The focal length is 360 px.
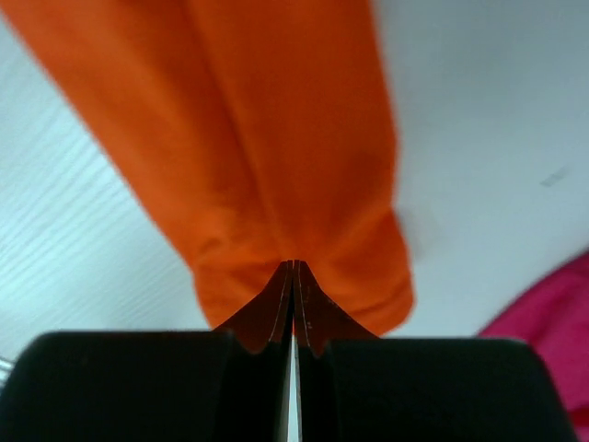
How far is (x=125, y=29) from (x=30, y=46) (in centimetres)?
3.8

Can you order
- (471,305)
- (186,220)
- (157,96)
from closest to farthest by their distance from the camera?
1. (157,96)
2. (186,220)
3. (471,305)

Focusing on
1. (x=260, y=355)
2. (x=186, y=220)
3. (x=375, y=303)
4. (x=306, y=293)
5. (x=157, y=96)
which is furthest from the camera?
(x=375, y=303)

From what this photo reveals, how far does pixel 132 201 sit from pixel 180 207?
0.036 metres

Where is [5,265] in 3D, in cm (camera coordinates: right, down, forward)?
(-18.0, 2.5, 22.0)

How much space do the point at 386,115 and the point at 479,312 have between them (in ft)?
0.541

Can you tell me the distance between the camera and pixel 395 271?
19.3cm

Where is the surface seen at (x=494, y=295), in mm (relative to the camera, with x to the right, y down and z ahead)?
(126, 44, 226)

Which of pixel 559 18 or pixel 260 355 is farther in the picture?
pixel 559 18

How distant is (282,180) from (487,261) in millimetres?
132

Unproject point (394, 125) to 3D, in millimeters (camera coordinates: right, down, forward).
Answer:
(40, -41, 147)

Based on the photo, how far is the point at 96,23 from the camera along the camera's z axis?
0.389 feet

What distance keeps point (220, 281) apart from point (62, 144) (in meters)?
0.100

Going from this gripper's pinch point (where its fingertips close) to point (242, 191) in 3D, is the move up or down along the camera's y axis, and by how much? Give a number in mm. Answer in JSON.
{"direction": "up", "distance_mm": 33}

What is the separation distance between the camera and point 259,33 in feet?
0.394

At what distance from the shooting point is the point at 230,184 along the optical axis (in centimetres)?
15.4

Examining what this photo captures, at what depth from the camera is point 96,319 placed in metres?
0.259

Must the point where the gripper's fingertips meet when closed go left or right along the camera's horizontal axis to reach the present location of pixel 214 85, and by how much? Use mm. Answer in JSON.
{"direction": "left", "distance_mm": 29}

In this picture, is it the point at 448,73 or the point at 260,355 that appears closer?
the point at 260,355

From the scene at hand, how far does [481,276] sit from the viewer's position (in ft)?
0.702

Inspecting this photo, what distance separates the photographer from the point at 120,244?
0.668 ft

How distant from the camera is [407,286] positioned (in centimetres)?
20.4

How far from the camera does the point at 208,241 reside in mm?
176

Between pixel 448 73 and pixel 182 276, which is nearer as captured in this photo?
pixel 448 73

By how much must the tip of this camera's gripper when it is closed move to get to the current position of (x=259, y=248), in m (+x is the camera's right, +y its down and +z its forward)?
(-0.017, -0.007, 0.028)

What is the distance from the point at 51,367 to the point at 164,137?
0.124 m

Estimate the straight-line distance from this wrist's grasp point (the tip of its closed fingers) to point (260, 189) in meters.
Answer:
0.038
